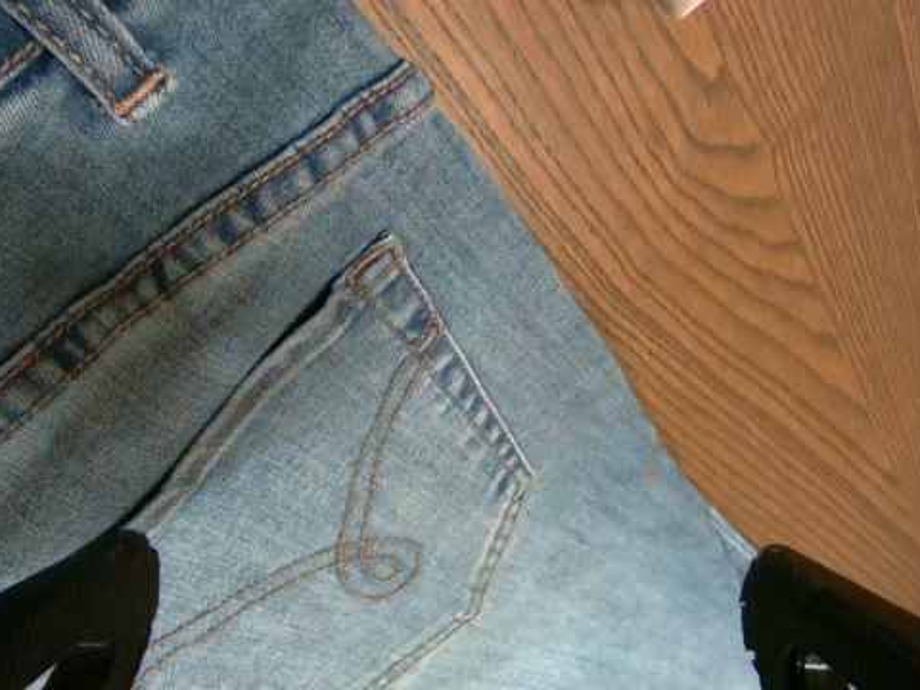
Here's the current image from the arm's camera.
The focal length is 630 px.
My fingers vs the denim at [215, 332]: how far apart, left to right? Left by 2.3 inches.
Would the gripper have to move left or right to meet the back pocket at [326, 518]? Left.
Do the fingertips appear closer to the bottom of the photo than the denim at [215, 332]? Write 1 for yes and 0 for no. 1.
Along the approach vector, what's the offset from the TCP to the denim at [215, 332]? 2.8 inches.
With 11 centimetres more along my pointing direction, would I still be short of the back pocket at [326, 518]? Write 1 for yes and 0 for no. 0
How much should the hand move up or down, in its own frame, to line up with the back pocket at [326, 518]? Down by 2.4 inches.
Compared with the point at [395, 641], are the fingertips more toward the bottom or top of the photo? Top.
